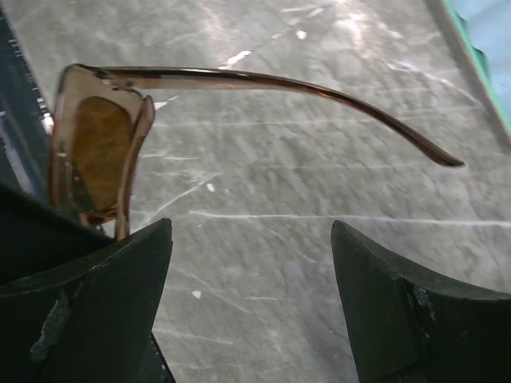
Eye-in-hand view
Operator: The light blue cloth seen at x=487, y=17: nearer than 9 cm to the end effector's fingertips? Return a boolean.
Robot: False
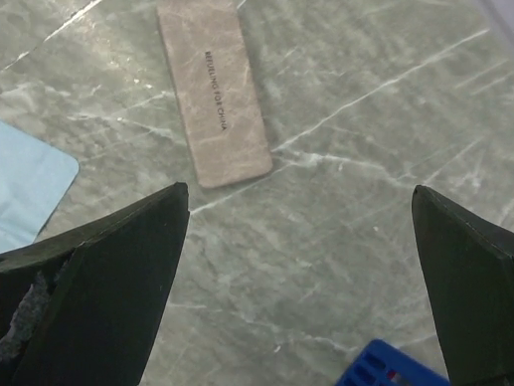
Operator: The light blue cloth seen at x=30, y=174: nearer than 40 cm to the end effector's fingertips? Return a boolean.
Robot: True
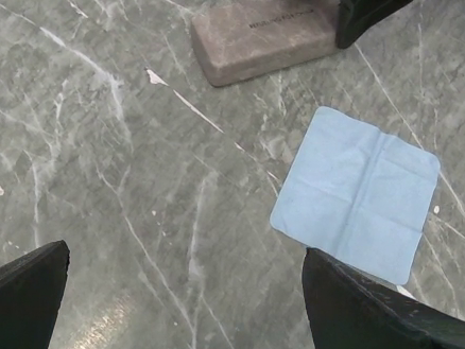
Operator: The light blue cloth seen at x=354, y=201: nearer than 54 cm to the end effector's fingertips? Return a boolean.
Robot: True
